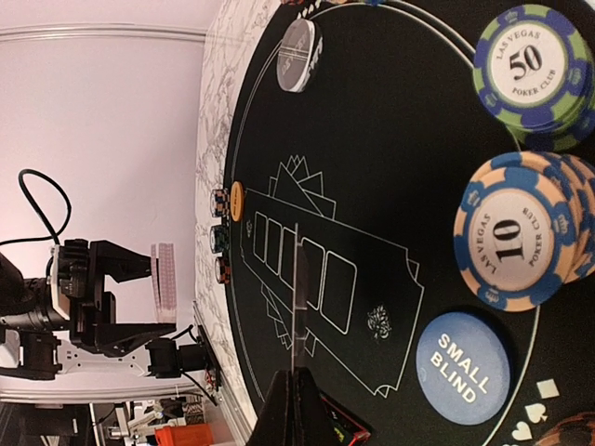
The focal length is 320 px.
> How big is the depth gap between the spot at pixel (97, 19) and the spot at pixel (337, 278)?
37.8 cm.
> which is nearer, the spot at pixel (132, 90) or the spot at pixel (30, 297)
The spot at pixel (30, 297).
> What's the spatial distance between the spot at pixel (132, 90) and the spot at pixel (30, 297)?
62.2 cm.
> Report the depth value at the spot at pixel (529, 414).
7.7 cm.
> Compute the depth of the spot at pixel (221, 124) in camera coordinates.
49.4 cm.
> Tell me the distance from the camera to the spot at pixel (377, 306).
16.0 cm.
